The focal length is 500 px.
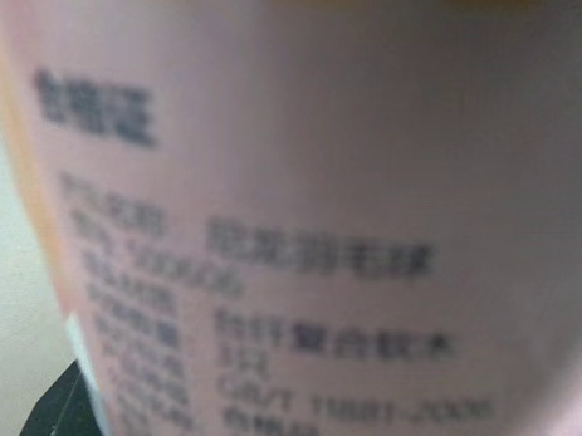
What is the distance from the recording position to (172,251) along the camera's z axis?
1.89 inches

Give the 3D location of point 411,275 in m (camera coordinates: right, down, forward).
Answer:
(0.011, 0.005, 0.045)

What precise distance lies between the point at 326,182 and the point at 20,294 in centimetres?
9.7

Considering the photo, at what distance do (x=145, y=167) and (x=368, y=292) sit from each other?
2.4 cm

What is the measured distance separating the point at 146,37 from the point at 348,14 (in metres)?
0.018

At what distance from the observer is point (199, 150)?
4.5cm

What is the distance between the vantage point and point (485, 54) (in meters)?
0.042

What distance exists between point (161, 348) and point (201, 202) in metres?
0.017

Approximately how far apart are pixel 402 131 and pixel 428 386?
0.025 m

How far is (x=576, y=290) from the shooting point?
0.051 m

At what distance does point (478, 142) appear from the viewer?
0.043m

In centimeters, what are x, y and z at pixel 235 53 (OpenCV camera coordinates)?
(-0.5, -1.4, 4.2)

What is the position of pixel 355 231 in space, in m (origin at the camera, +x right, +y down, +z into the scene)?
(0.006, 0.001, 0.044)

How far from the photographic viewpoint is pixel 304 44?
4.1 centimetres

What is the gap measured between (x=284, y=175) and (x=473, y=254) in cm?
1.9

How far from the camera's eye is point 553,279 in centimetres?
4.9

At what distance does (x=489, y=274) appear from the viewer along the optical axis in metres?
0.047

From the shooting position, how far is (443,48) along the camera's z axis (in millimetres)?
41
